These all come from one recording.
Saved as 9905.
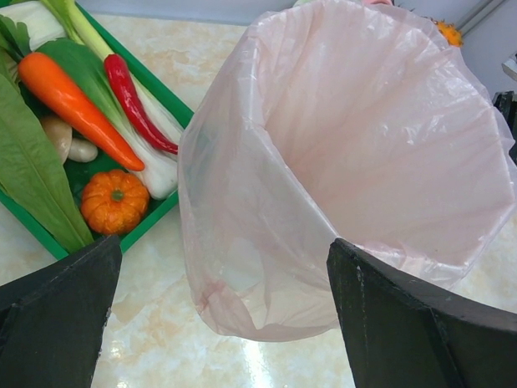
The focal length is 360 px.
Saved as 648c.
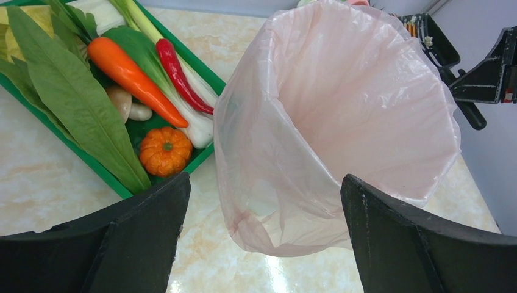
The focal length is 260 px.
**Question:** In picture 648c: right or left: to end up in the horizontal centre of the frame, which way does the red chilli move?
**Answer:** right

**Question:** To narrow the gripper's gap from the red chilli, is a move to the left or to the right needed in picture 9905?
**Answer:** left

